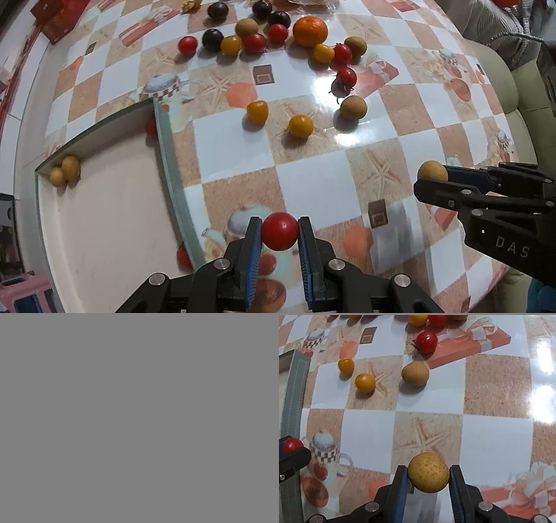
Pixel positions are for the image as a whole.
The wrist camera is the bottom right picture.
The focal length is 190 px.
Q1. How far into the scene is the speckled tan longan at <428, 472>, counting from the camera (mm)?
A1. 110 millimeters.

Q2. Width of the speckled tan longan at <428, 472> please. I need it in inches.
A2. 1.0 inches.

